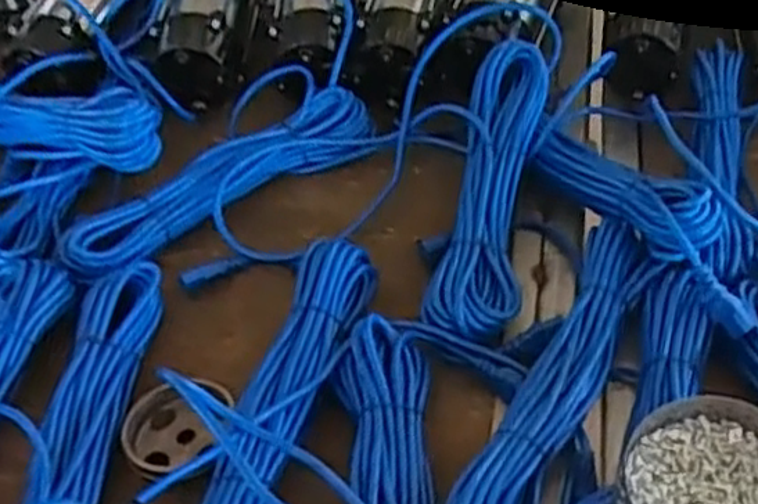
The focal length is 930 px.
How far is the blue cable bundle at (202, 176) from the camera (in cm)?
93.9
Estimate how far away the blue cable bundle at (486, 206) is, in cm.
87.5
